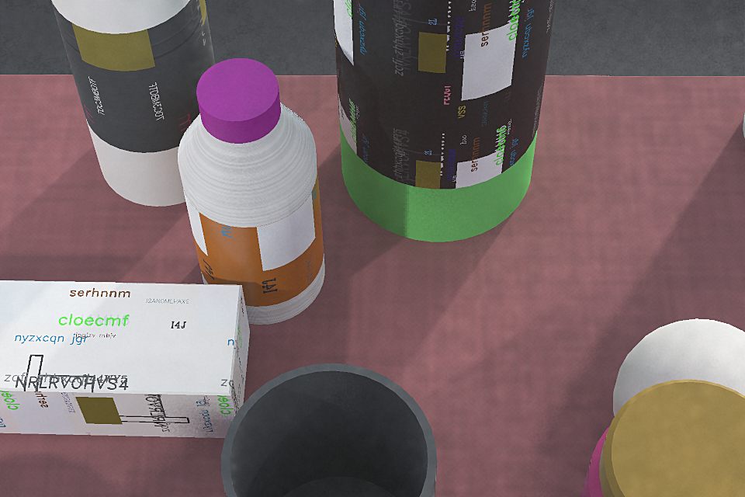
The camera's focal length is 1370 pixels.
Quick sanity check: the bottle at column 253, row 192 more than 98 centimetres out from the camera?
No
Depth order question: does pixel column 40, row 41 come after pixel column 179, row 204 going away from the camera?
Yes
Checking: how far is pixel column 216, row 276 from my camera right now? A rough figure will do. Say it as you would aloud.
Fifty-seven centimetres
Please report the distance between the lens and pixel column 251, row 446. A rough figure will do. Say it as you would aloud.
Forty-eight centimetres
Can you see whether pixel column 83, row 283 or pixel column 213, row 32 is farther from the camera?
Pixel column 213, row 32
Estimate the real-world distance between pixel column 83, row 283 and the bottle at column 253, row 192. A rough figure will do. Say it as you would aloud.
Nine centimetres
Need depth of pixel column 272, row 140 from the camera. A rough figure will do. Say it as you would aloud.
Fifty-one centimetres
